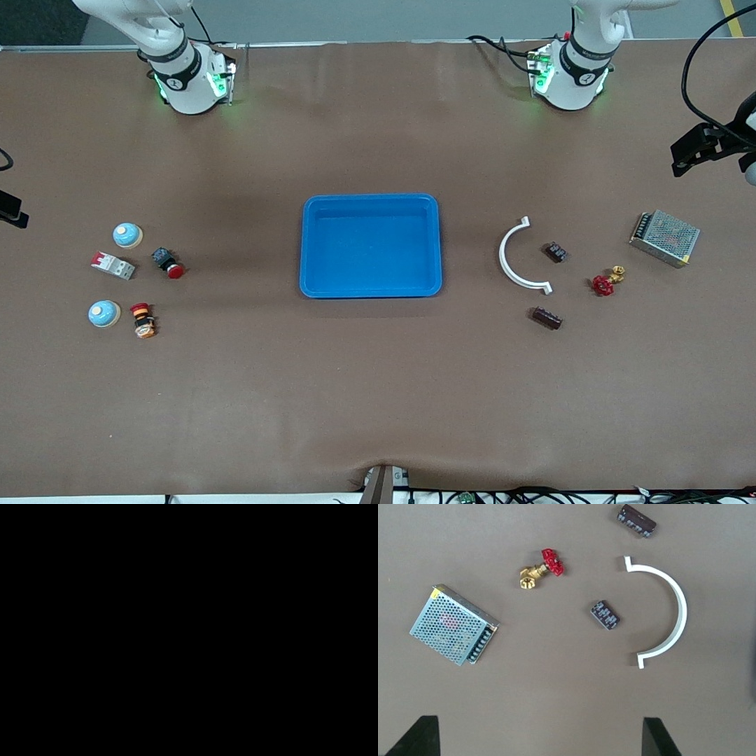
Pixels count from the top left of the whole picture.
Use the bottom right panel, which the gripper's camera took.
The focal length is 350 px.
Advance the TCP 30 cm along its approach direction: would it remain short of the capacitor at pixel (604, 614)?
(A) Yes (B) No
(A) Yes

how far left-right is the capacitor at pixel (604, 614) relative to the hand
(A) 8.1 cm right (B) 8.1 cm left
(A) 8.1 cm right

